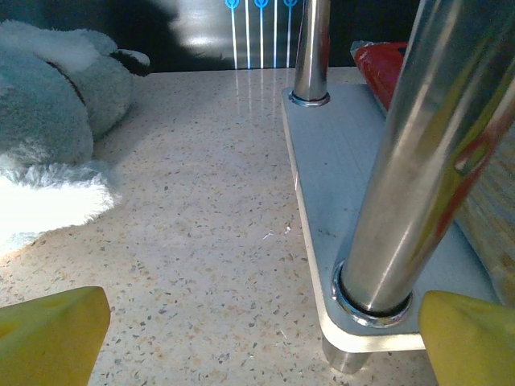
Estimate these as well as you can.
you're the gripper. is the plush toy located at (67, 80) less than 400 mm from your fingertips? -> Yes
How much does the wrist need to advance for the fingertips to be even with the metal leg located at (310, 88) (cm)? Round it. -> 18
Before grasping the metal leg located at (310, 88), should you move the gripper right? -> Yes
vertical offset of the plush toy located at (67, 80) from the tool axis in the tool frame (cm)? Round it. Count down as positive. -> -4
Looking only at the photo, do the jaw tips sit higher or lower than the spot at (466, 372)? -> Higher
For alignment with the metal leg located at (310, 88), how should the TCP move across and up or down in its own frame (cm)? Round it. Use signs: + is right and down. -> [3, -4]
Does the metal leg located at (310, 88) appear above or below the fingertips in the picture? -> Above
